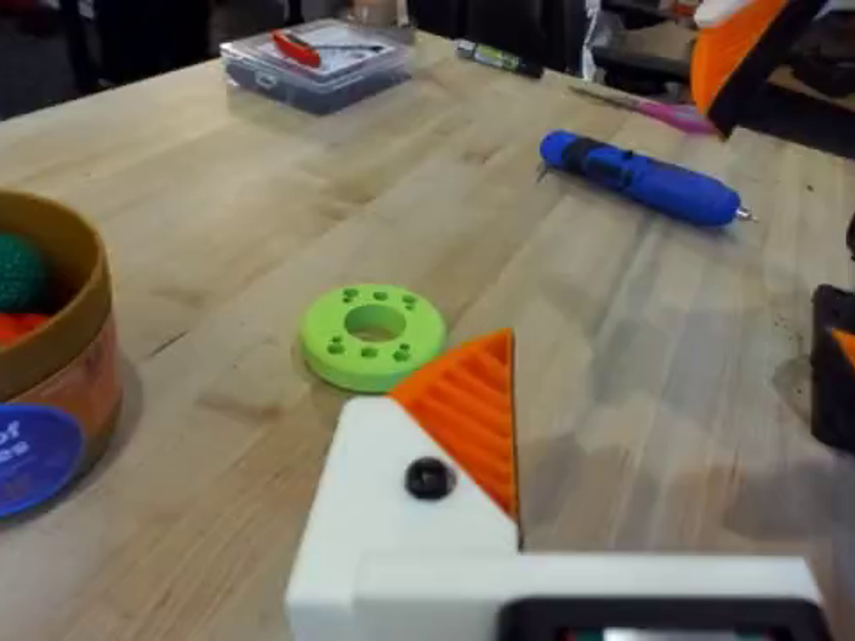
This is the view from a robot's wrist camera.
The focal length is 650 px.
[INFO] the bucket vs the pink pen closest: The bucket.
